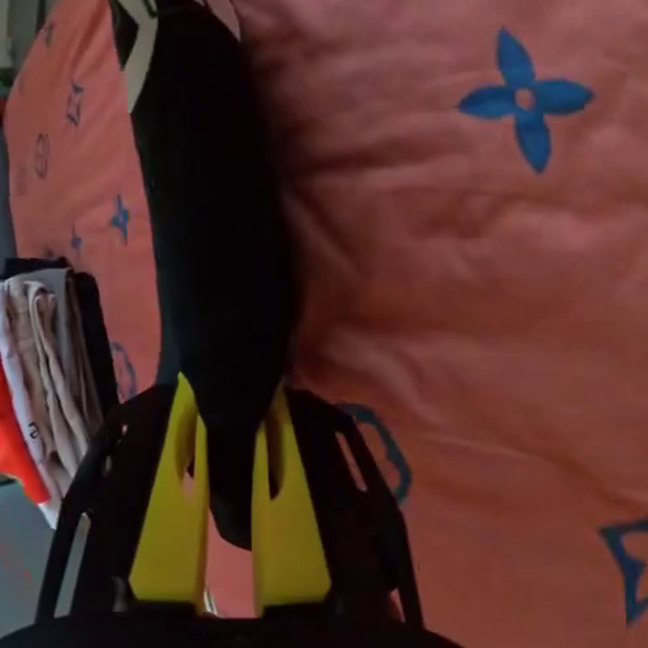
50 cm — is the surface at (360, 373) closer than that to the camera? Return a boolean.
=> True
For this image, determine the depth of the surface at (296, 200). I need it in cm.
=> About 23.2 cm
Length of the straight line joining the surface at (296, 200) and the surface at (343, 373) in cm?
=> About 11.6 cm
